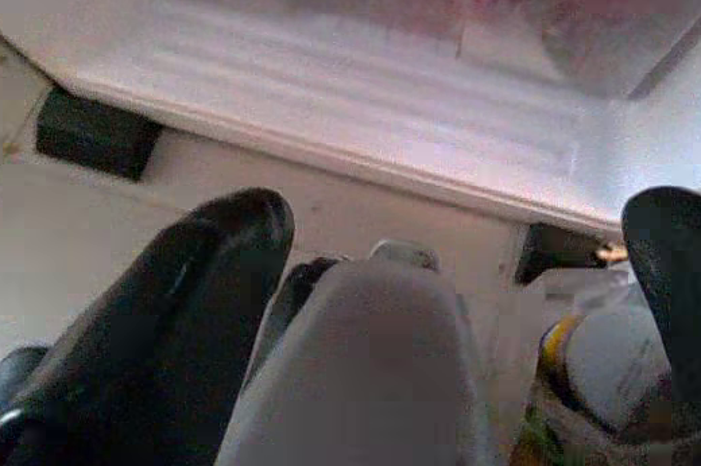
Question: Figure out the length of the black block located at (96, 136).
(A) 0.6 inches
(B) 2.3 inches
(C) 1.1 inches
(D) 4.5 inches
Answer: D

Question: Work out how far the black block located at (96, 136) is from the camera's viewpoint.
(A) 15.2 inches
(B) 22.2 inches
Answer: B

